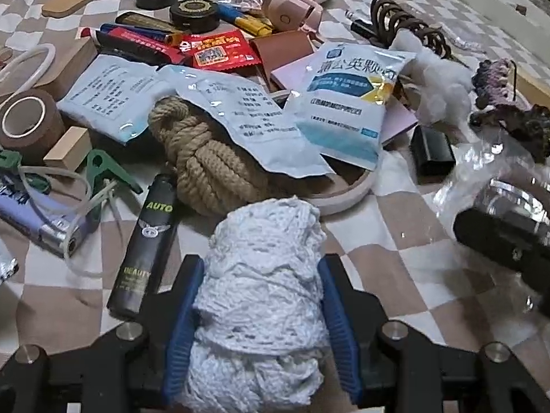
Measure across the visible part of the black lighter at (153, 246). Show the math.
Actual span ≈ 2.0 cm
Edges: (130, 238), (170, 252)
Span in the image = √((170 − 130)² + (252 − 238)²) = 42 px
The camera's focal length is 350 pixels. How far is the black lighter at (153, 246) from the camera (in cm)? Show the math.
Distance from the camera = focal length × actual span / span in the image = 350 × 2.0 / 42 = 16.7 cm
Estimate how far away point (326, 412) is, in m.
0.12
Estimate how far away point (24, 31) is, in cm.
28.0
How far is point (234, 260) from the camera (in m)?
0.10
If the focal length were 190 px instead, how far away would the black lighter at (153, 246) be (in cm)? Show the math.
Distance from the camera = focal length × actual span / span in the image = 190 × 2.0 / 42 = 9.0 cm
